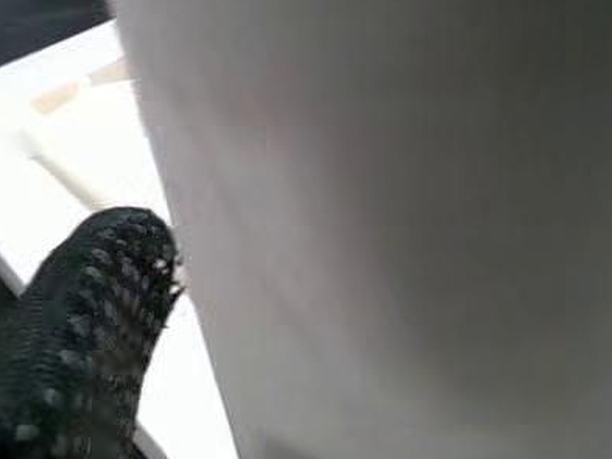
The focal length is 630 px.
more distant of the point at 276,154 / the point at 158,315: The point at 158,315
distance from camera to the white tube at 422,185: 5.1 cm
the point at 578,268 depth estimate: 5.4 cm
